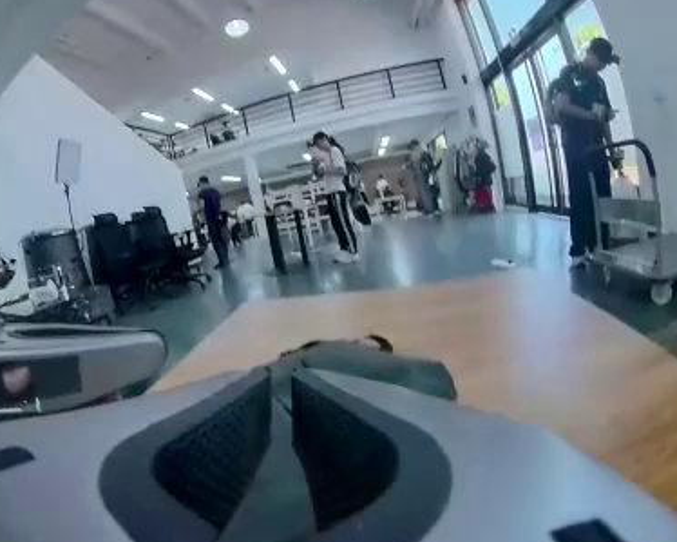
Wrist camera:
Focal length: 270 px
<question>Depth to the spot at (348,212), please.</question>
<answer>About 10.0 feet</answer>
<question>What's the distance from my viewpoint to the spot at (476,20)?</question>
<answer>About 12.4 feet</answer>
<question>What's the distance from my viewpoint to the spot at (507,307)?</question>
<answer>About 2.2 feet</answer>
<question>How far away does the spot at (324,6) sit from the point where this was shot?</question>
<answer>About 15.6 feet</answer>
